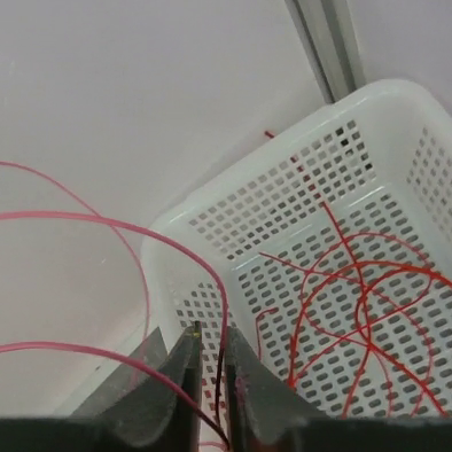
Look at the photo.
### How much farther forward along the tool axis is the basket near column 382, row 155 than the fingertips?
25.0 cm

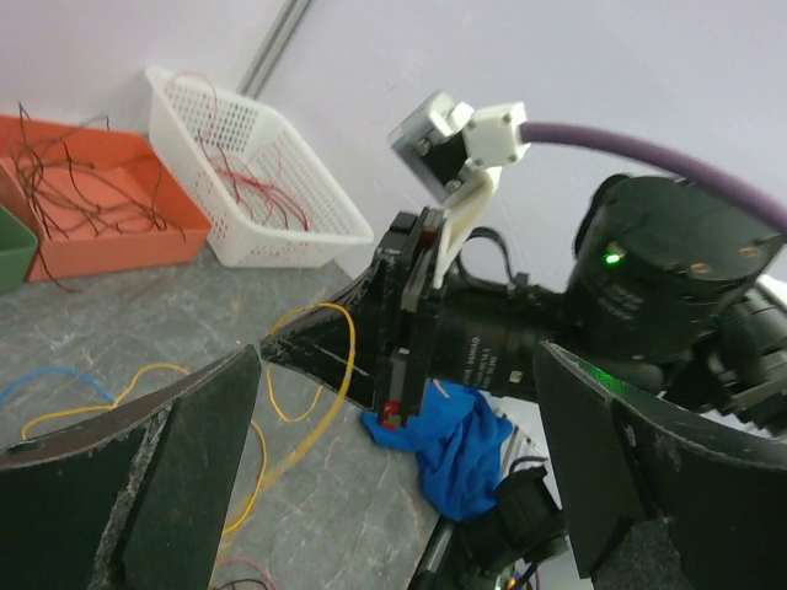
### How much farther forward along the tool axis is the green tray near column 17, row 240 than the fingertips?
22.5 cm

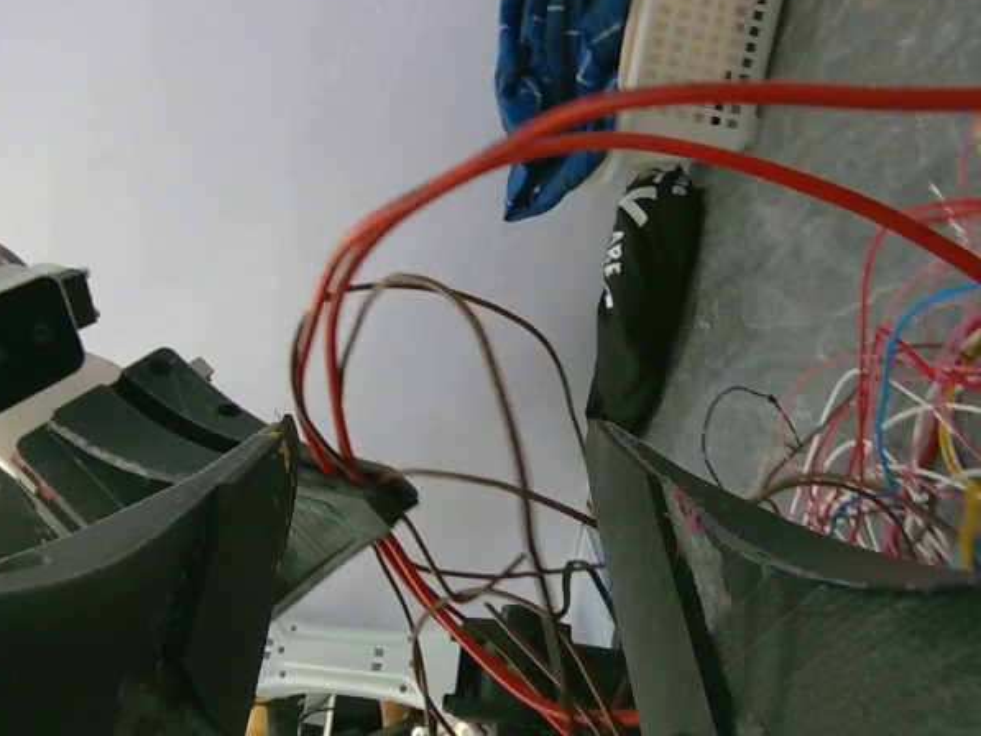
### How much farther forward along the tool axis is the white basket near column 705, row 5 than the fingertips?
37.1 cm

